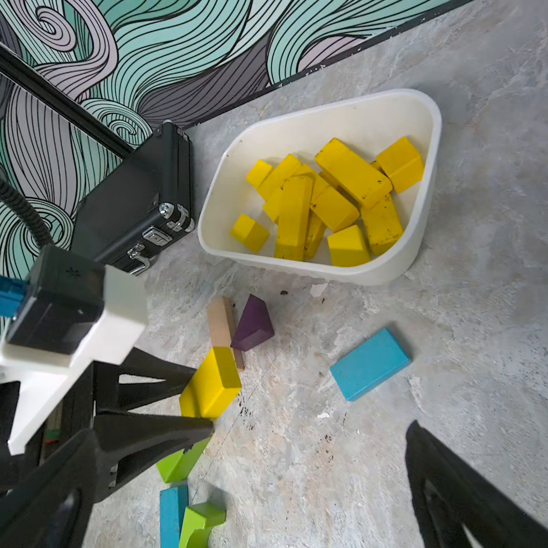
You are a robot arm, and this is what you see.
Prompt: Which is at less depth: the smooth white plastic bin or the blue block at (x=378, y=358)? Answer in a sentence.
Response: The blue block is nearer.

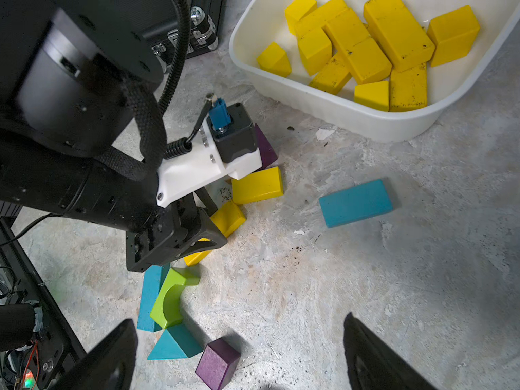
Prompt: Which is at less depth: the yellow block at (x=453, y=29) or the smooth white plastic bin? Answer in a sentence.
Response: The yellow block is nearer.

